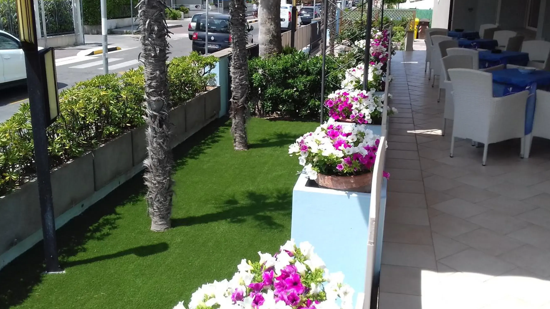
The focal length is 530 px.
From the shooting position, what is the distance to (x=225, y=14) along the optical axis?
20.5 m

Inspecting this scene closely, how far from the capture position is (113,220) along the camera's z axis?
514 cm

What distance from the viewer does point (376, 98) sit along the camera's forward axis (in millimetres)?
5810

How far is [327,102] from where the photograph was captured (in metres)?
5.92

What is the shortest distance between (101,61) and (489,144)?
44.4 ft

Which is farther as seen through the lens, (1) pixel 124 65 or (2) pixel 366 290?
(1) pixel 124 65

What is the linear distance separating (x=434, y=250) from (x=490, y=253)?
43 cm

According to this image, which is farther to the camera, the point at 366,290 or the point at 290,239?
the point at 290,239

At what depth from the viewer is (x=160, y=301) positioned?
3813 mm

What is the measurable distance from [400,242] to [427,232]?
34cm

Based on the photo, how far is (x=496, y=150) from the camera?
270 inches

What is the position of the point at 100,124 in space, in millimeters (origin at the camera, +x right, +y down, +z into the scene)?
(-1872, -328, 5702)

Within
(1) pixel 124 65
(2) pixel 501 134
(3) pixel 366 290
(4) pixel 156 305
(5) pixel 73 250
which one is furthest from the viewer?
(1) pixel 124 65

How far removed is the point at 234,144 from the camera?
7.67m

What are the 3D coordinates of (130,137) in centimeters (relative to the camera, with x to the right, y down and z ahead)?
(-167, -20, 613)

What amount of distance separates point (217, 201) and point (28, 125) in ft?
6.64

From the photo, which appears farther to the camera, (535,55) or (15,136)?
(535,55)

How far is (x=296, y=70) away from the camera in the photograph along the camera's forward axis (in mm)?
9341

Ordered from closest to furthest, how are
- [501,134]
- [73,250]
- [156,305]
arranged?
[156,305], [73,250], [501,134]

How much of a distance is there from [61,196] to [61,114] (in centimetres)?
81

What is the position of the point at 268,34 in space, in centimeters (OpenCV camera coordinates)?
(-13, -238, 1051)

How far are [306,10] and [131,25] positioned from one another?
15.3 meters

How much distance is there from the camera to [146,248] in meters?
4.61
